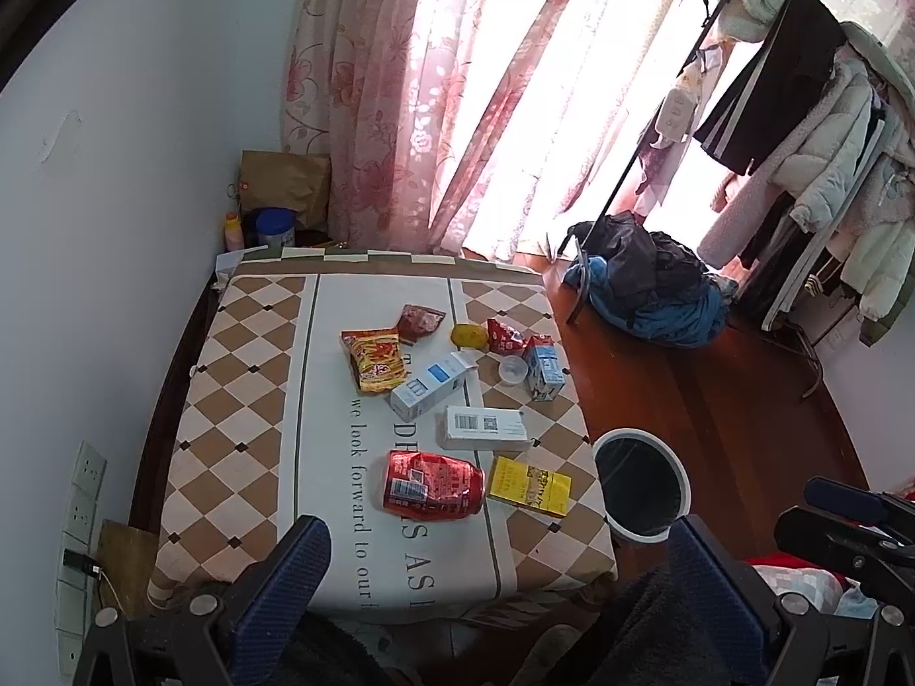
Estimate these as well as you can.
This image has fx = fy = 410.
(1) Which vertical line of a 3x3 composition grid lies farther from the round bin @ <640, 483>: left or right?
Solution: Left
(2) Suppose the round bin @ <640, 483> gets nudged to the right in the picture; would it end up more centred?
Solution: No
